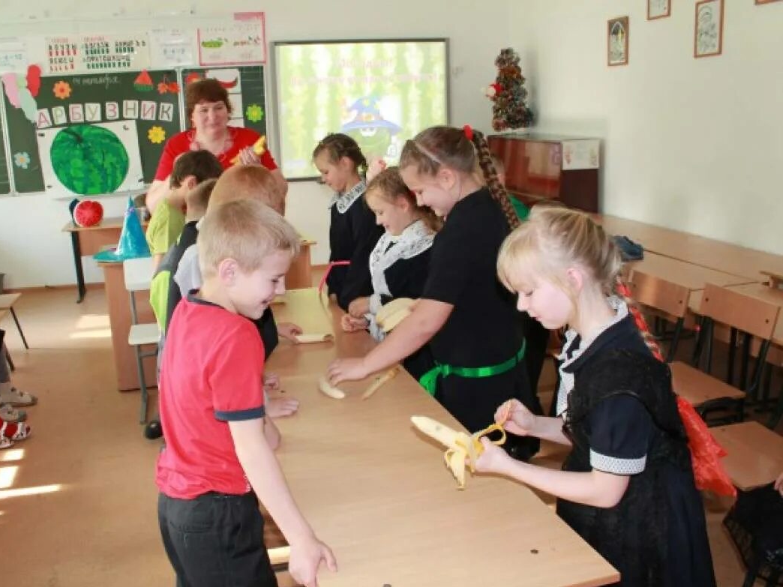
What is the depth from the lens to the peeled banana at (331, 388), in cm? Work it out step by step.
Edge pixels: (319, 379), (344, 398)
Actual size across the line of sight ≈ 8.4 cm
Size in the image = √((344 - 319)² + (398 - 379)²) = 31 px
Focal length ≈ 730 px
Distance = focal length · actual size / size in the image = 730 · 8.4 / 31 = 197.8 cm
